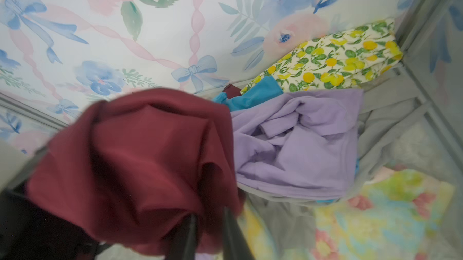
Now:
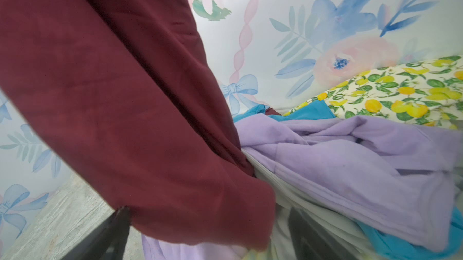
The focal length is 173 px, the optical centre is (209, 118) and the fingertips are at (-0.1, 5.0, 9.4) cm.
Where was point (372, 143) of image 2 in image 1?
[309, 118]
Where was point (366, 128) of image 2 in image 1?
[304, 107]
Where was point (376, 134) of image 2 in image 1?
[311, 111]
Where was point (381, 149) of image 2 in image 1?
[314, 121]
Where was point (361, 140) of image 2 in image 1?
[301, 115]
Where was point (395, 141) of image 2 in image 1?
[323, 113]
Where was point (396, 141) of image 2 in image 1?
[324, 113]
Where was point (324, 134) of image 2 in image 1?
[277, 116]
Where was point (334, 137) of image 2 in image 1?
[284, 119]
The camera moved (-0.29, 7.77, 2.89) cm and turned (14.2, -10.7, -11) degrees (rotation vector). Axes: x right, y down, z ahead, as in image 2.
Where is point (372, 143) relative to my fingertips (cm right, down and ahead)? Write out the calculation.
In image 1: (309, 118)
Lens distortion: small
With the camera's turn undone = (309, 118) rotated by (-14.2, 10.7, 11) degrees = (358, 192)
Disparity in y = 192 - 143 = 49 px
Pixels from centre = 192 - 118 = 74 px
Depth = (focal length * move down - pixels from centre * move ahead) / disparity = (173 * 7.77 - 74 * 2.89) / 49 = (1344.21 - 213.86) / 49 = 1130.35 / 49 = 23.1 cm
Right of the camera: about 21.9 cm
Down from the camera: about 3.1 cm
Offset = (right, down, depth) - fingertips = (21.9, 3.1, 23.1) - (-0.1, 5.0, 9.4) = (22.0, -1.9, 13.7) cm
Would the fingertips close on that exact spot? no
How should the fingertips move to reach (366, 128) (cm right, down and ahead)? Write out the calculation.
In image 1: (304, 107)
Lens distortion: small
With the camera's turn undone = (304, 107) rotated by (-14.2, 10.7, 11) degrees = (351, 177)
Disparity in y = 177 - 128 = 49 px
Pixels from centre = 177 - 118 = 59 px
Depth = (focal length * move down - pixels from centre * move ahead) / disparity = (173 * 7.77 - 59 * 2.89) / 49 = (1344.21 - 170.51) / 49 = 1173.7 / 49 = 24.0 cm
Right of the camera: about 21.9 cm
Down from the camera: about 1.2 cm
Offset = (right, down, depth) - fingertips = (21.9, 1.2, 24.0) - (-0.1, 5.0, 9.4) = (22.0, -3.8, 14.6) cm
Would the fingertips close on that exact spot? no
